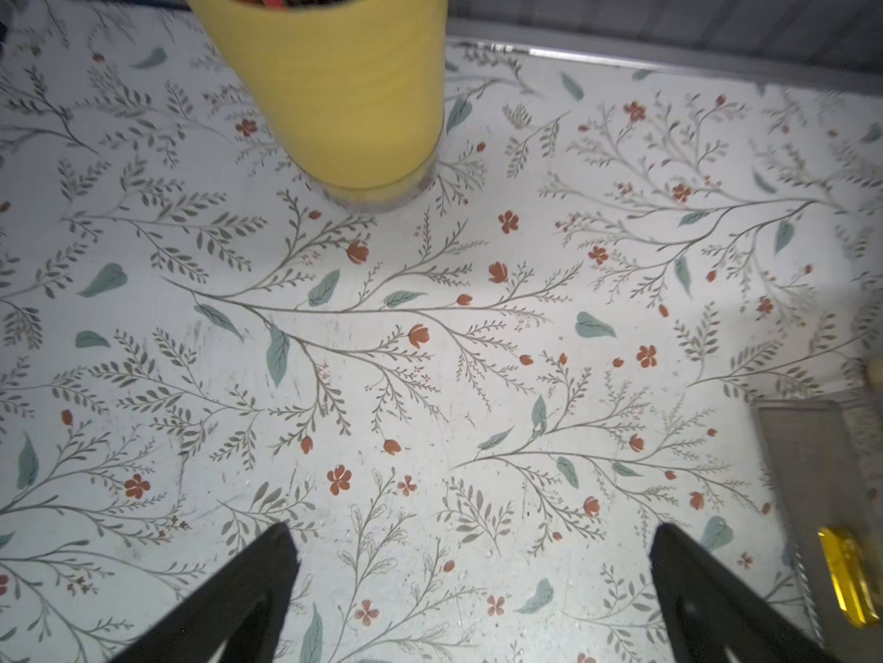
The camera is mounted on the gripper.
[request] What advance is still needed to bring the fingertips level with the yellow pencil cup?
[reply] roughly 114 millimeters
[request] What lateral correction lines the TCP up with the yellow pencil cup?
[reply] left: 53 millimeters
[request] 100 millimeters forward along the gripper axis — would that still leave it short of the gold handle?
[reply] no
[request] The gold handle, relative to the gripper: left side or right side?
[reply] right
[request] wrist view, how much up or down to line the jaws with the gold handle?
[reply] down: 113 millimeters
